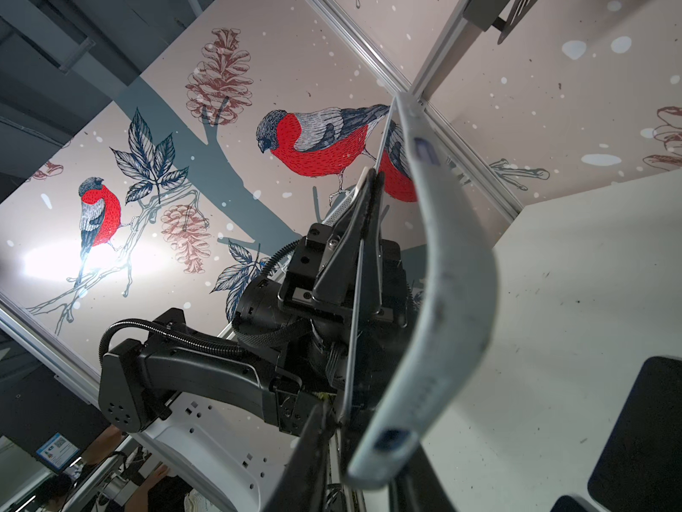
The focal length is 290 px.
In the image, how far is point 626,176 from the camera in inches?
19.56

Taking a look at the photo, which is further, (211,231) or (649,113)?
(211,231)

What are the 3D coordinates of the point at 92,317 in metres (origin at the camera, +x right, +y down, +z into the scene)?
(-0.589, 0.136, 0.723)

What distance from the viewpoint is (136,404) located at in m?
0.346

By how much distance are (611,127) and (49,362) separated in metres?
1.219

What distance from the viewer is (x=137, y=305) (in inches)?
28.83

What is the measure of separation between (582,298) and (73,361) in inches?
40.78

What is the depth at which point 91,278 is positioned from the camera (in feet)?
2.373

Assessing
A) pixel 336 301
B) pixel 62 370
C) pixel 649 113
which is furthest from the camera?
pixel 62 370

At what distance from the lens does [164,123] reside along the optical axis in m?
0.737

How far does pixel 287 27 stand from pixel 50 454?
1.151 meters

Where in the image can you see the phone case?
(449,275)

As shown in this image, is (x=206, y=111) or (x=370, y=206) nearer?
(x=370, y=206)

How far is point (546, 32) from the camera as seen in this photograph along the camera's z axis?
0.443 metres

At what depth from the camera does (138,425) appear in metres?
0.353

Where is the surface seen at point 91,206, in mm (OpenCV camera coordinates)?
(-596, -111, 723)

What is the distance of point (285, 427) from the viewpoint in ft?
0.979

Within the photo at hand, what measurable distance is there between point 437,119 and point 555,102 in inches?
11.75
